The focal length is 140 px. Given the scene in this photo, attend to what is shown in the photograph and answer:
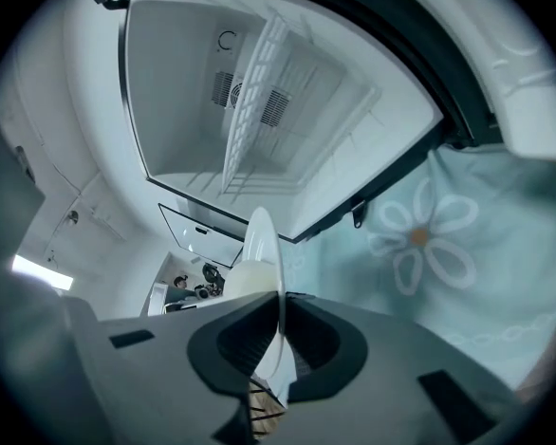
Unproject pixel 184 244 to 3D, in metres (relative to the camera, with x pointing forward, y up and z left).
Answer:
(1.818, -0.312, 1.325)

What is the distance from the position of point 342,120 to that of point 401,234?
0.285 meters

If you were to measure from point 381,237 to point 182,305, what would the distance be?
297mm

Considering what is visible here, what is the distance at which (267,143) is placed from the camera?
38.3 cm

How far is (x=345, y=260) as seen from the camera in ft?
0.759

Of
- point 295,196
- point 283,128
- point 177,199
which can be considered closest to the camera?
point 283,128

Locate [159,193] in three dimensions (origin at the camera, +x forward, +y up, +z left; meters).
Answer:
(1.269, 0.312, 1.267)

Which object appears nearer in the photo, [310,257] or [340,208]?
[340,208]

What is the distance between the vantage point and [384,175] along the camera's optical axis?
17.0 centimetres

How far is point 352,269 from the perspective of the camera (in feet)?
0.688

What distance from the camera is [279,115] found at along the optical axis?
31.0 cm

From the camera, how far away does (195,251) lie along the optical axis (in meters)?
1.969

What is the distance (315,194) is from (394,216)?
18.9 centimetres

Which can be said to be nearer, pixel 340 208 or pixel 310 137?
pixel 340 208

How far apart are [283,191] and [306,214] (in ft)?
0.427

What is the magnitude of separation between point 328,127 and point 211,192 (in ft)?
1.090

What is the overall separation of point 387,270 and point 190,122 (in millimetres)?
534

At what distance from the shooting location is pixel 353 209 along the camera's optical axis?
23.5 centimetres

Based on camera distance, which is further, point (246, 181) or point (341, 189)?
point (246, 181)

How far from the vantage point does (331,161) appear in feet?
1.006

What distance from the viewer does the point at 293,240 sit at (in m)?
0.377

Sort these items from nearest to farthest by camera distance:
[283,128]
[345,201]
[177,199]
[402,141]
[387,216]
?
[402,141] < [387,216] < [345,201] < [283,128] < [177,199]

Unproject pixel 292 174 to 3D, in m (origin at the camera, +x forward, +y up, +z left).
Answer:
(0.449, 0.157, -0.048)
